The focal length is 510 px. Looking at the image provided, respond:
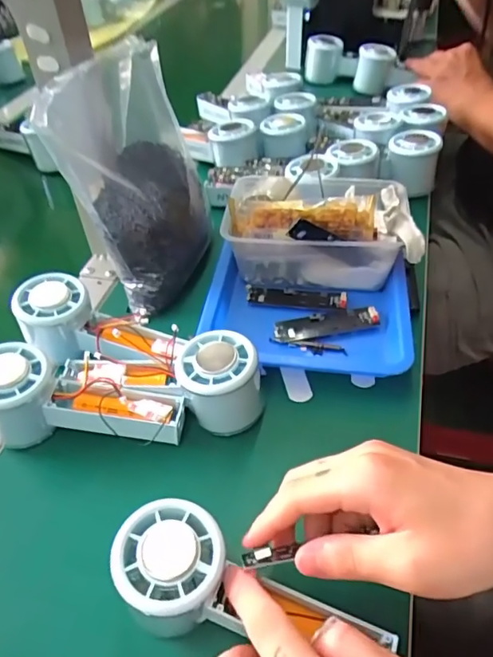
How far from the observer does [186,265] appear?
18.48 inches

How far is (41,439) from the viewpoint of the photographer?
37.6 cm

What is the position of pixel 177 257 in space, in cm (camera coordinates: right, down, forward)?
(-6.3, -6.5, 45.8)

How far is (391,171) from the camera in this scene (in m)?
0.60

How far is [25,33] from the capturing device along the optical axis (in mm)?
382

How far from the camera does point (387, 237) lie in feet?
1.46

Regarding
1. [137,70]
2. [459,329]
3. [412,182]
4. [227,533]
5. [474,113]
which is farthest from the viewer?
[459,329]

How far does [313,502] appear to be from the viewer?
254mm

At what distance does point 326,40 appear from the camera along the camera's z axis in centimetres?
80.7

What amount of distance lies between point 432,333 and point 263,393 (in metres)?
0.44

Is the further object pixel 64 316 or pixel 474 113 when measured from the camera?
pixel 474 113

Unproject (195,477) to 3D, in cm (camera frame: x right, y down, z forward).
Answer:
(-3.6, 10.6, 35.8)

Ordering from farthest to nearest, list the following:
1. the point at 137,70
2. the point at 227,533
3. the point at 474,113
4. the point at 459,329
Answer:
the point at 459,329
the point at 474,113
the point at 137,70
the point at 227,533

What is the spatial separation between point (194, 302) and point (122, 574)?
289mm

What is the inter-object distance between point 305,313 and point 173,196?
156 mm

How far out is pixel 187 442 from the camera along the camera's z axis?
371mm

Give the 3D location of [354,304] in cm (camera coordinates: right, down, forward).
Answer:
(10.0, -2.2, 46.5)

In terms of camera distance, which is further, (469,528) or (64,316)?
(64,316)

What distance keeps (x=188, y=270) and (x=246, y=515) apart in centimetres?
23.1

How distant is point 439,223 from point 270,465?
0.61m

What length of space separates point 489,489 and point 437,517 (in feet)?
0.12

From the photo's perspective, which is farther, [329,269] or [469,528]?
[329,269]

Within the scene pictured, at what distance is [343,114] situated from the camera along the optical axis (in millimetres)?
685
